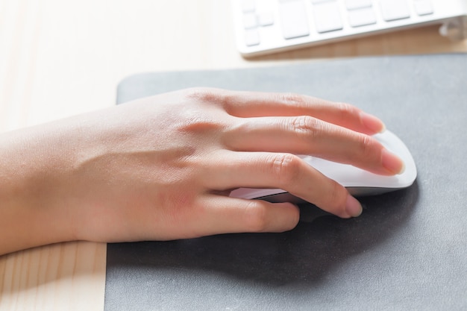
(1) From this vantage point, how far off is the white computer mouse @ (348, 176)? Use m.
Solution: 0.412 meters.
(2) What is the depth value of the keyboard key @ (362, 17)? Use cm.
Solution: 47.6 centimeters.
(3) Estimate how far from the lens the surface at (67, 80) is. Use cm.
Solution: 47.2 centimeters.
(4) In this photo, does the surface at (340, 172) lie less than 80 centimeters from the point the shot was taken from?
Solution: Yes.
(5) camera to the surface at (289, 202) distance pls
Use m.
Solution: 0.412 meters.
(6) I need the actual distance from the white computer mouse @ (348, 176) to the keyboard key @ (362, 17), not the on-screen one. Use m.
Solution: 0.111 meters.
